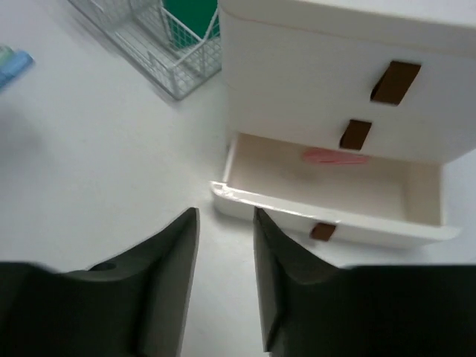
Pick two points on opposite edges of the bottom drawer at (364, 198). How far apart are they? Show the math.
Actual size ~ 23.8 cm
Opposite edges: (224, 176), (442, 211)
Size in pixels = sqrt((442 - 224)**2 + (211 - 176)**2) = 221 px
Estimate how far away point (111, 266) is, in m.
0.076
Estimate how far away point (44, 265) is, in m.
0.352
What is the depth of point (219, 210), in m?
0.376
